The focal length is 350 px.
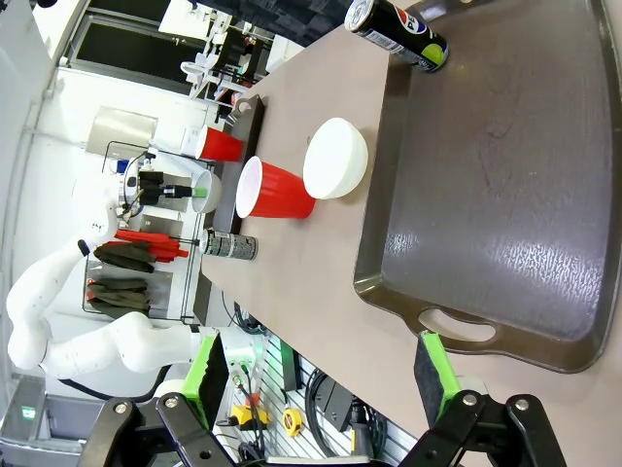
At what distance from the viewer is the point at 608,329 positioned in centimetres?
17.2

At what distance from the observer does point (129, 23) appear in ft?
9.034

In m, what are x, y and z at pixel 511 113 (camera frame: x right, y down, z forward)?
(0.182, -0.118, 0.278)

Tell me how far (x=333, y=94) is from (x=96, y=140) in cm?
343.9

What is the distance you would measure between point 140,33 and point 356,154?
144.82 inches

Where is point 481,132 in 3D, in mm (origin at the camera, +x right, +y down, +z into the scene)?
(161, -105, 307)

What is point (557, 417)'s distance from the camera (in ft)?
0.672

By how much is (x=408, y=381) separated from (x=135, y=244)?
11.934 feet

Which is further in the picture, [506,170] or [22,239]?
[22,239]

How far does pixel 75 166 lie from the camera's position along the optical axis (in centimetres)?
297.6

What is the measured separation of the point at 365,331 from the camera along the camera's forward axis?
41.7 centimetres

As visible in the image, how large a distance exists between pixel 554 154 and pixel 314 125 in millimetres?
436

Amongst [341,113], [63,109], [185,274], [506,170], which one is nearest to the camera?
[506,170]

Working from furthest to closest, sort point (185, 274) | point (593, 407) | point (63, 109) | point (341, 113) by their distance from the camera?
point (185, 274)
point (63, 109)
point (341, 113)
point (593, 407)

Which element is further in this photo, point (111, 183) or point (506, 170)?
point (111, 183)

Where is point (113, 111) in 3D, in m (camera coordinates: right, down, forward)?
(-2.071, -1.327, 3.033)

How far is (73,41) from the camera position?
2549mm

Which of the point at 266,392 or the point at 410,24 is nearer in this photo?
the point at 410,24

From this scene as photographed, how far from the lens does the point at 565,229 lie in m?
0.227

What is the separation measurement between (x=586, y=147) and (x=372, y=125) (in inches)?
11.67

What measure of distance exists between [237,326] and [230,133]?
1.913 ft

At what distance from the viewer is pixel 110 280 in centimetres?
342.3

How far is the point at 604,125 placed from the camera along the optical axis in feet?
0.653
